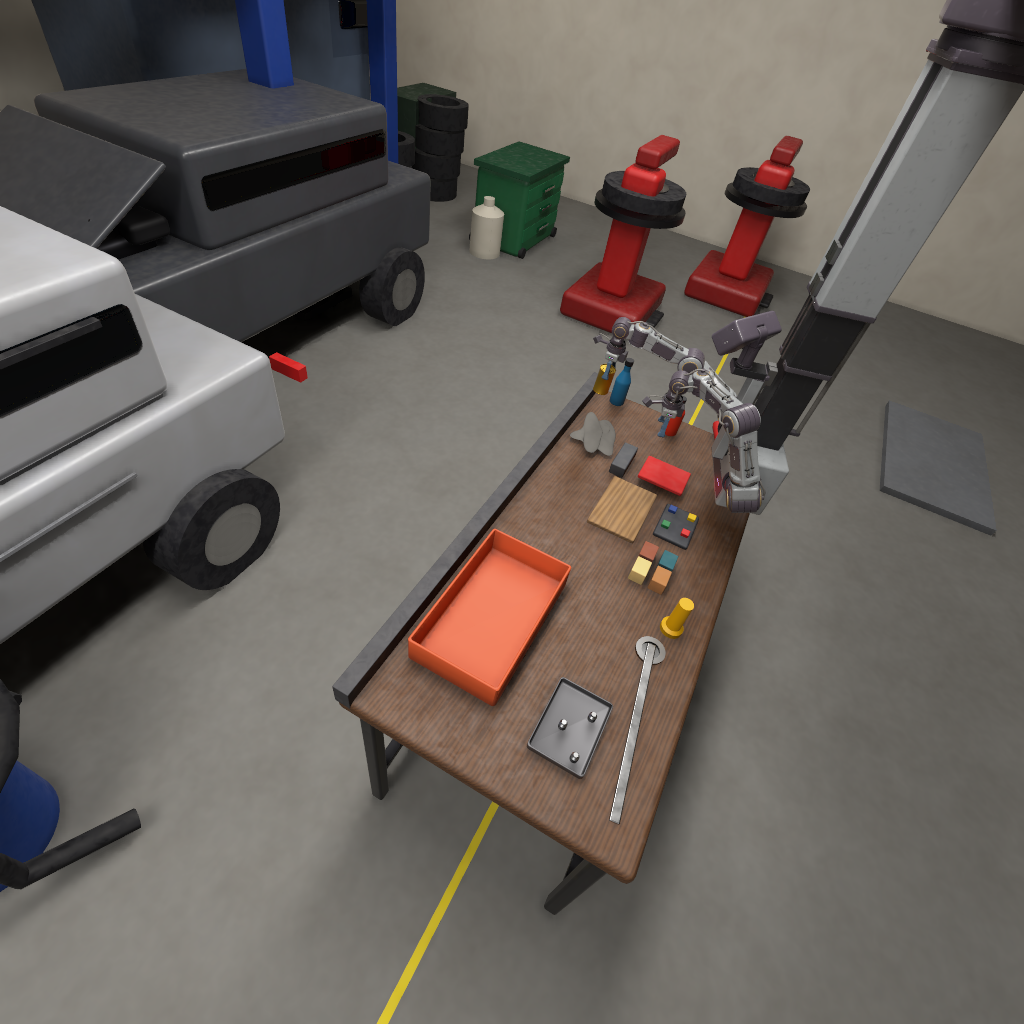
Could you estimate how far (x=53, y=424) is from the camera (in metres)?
1.780

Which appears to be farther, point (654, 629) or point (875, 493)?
point (875, 493)

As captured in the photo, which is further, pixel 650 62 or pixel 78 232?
pixel 650 62

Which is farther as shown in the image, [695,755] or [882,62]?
[882,62]

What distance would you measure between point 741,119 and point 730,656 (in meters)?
5.699

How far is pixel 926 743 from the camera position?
256.4 cm

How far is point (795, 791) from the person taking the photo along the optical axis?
2.337m

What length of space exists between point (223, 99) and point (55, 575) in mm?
2799

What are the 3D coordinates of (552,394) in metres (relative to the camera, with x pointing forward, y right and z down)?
(4.049, 0.293, -0.850)

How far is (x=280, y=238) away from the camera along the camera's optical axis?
3159 millimetres

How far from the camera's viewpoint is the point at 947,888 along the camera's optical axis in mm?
2160

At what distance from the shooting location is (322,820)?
2040 millimetres

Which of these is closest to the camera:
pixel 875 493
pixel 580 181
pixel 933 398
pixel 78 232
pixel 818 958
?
pixel 818 958

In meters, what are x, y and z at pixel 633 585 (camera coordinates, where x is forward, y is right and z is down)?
(1.843, 0.400, 0.242)

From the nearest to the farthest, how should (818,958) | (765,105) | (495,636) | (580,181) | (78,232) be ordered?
1. (495,636)
2. (818,958)
3. (78,232)
4. (765,105)
5. (580,181)

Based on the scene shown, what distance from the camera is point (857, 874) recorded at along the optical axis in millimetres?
2152

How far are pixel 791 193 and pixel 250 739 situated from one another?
5.499 metres

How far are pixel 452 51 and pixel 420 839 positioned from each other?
8007 mm

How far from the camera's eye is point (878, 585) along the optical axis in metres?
3.194

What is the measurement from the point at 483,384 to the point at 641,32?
4.509m

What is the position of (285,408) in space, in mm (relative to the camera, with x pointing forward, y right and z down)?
(3560, -1440, -658)

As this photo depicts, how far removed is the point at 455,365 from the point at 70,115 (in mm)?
2393

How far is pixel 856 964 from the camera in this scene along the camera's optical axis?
195.6cm
